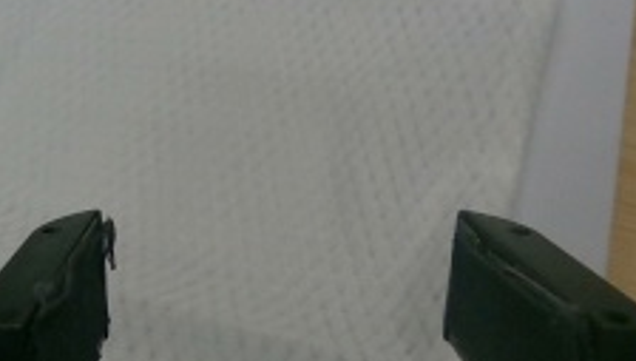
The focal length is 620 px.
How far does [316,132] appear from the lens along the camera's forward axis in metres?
0.224

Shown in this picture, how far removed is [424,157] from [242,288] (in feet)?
0.257

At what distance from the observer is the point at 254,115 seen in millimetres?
225

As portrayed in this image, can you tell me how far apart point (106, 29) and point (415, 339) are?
167mm

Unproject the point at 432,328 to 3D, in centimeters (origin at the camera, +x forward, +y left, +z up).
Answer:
(19.2, -3.4, -4.5)

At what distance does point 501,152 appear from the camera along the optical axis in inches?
8.88

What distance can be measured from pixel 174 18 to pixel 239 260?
0.110 metres

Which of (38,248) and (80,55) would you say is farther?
(80,55)

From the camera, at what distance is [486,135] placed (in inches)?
8.99

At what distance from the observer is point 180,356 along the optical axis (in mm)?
179

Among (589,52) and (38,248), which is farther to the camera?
(589,52)

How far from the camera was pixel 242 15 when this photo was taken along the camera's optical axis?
251 mm

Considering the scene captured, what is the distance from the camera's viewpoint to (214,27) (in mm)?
247

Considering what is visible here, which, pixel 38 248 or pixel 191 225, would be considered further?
pixel 191 225

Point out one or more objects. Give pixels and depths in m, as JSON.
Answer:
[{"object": "cover", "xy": [194, 109], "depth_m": 0.224}]

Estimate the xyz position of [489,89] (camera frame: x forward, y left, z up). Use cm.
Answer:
(23.8, -6.1, 3.3)

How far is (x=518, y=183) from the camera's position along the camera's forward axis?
22.0cm
